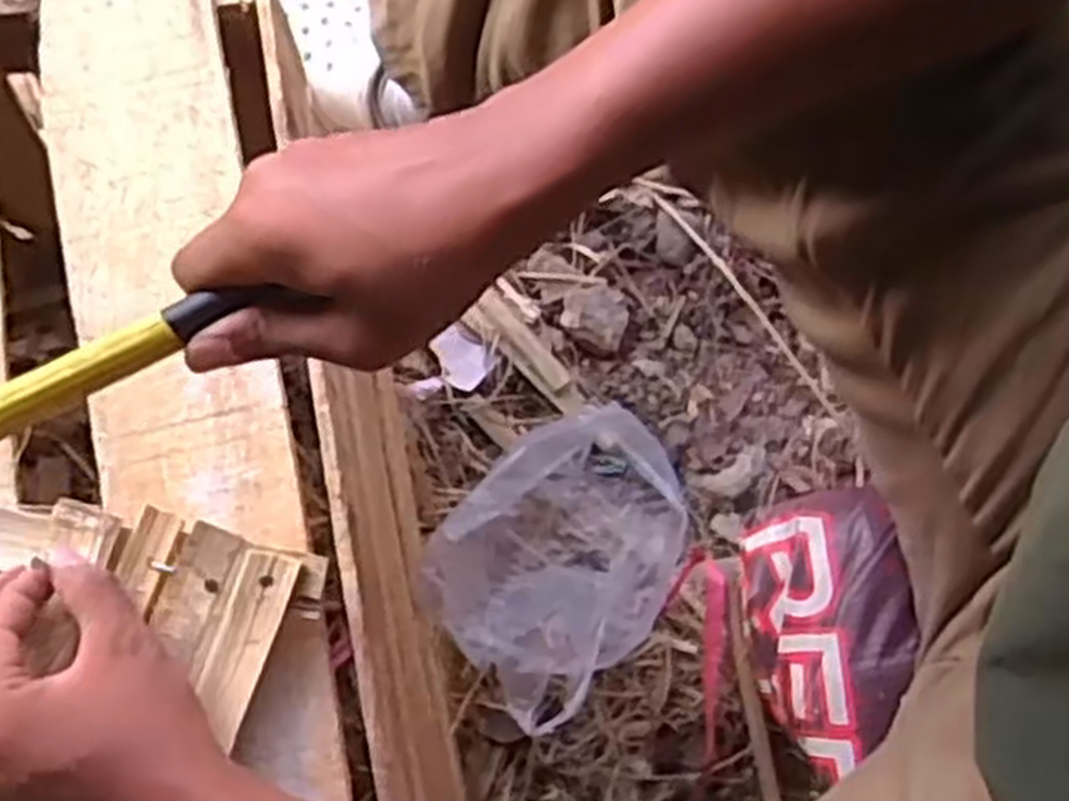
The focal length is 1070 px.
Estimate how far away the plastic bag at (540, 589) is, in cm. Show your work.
Edge pixels: (665, 448), (466, 658)
True size: about 21.8 cm
Apparent size = sqrt((665 - 466)^2 + (658 - 448)^2) = 289 px
Depth = focal length * true size / apparent size = 1070 * 21.8 / 289 = 80.7 cm
